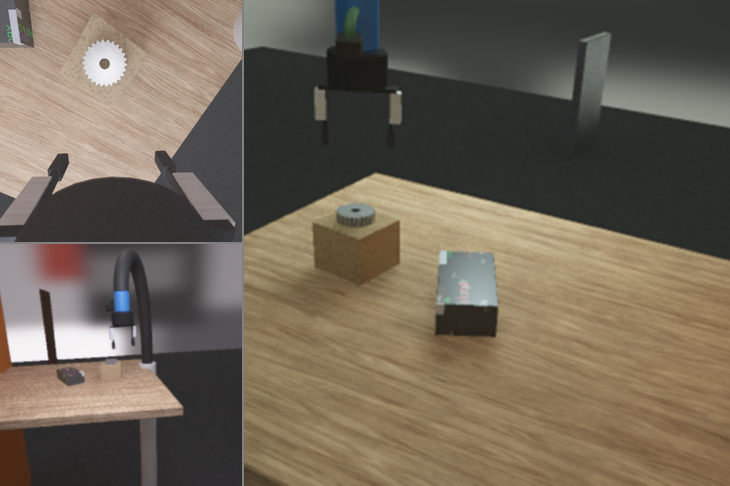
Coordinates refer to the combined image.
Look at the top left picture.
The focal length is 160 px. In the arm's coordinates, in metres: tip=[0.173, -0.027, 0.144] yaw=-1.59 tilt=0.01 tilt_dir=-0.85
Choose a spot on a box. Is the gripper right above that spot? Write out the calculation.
Box: pixel (85, 40)
Going straight down, the gripper lands at: (110, 118)
Gap right in the picture: about -0.028 m
Gap up in the picture: about 0.119 m
Picture right, in the arm's axes = (cos(yaw), sin(yaw)) = (cos(-1.59), sin(-1.59)) = (-0.019, -1.000)
Picture up, in the arm's axes = (-sin(yaw), cos(yaw)) = (1.000, -0.019)
Move = gap right * picture right + gap up * picture up = -0.028 * (-0.019, -1.000) + 0.119 * (1.000, -0.019) = (0.120, 0.026) m
New position = tip + move = (0.173, -0.027) + (0.120, 0.026) = (0.293, -0.001) m
Length of the move = sqrt(0.120^2 + 0.026^2) = 0.123 m
Lined up (within 0.02 m)? 0.123 >= 0.02, so no
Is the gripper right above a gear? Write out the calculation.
Gear: pixel (101, 54)
Going straight down, the gripper lands at: (110, 118)
Gap right in the picture: about -0.009 m
Gap up in the picture: about 0.101 m
Picture right, in the arm's axes = (cos(yaw), sin(yaw)) = (cos(-1.59), sin(-1.59)) = (-0.019, -1.000)
Picture up, in the arm's axes = (-sin(yaw), cos(yaw)) = (1.000, -0.019)
Move = gap right * picture right + gap up * picture up = -0.009 * (-0.019, -1.000) + 0.101 * (1.000, -0.019) = (0.101, 0.007) m
New position = tip + move = (0.173, -0.027) + (0.101, 0.007) = (0.274, -0.020) m
Length of the move = sqrt(0.101^2 + 0.007^2) = 0.101 m
Lined up (within 0.02 m)? 0.101 >= 0.02, so no
